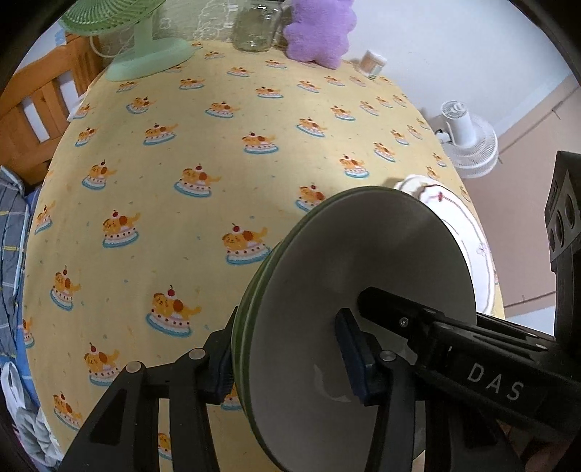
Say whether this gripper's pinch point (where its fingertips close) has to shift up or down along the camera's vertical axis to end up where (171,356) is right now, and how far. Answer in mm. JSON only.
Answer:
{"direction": "down", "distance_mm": 42}

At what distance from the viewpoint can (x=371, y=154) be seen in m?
0.271

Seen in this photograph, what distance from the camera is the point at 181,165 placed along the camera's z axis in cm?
18.4

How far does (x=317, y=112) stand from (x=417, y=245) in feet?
0.847

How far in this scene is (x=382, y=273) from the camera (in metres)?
0.122

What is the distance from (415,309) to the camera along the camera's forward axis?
0.305 ft

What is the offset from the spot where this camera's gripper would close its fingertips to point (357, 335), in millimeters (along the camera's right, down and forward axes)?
(30, 4, -35)

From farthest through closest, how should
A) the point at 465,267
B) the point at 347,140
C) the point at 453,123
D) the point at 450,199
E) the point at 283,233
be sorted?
the point at 453,123 → the point at 347,140 → the point at 450,199 → the point at 283,233 → the point at 465,267

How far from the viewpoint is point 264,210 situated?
0.641 feet

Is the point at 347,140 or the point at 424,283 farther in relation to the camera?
the point at 347,140

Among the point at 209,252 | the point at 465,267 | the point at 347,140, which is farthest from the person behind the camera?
the point at 347,140

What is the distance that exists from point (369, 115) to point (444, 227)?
1.037 feet

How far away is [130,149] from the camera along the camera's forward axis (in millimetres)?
171

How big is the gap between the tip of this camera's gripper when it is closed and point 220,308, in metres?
0.062

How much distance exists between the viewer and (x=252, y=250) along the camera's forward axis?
0.180 meters

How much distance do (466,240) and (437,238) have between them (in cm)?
21.6

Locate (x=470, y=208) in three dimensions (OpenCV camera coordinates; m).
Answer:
(0.355, -0.090, 0.337)

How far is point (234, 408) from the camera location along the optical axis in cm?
13.6

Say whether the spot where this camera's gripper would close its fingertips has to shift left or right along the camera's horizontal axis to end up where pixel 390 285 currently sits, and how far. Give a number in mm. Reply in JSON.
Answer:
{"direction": "right", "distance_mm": 59}

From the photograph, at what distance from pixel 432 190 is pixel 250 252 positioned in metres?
0.209

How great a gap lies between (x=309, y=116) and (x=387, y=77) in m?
0.451

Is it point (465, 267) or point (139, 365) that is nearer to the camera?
point (139, 365)

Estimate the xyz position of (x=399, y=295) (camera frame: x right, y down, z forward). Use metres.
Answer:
(0.065, 0.026, 0.123)

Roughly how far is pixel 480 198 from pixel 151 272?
140.9 centimetres

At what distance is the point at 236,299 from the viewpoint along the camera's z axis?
16.4 cm

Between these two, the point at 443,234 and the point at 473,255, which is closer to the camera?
the point at 443,234

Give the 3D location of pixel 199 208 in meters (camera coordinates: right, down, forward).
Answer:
(-0.080, -0.039, 0.177)
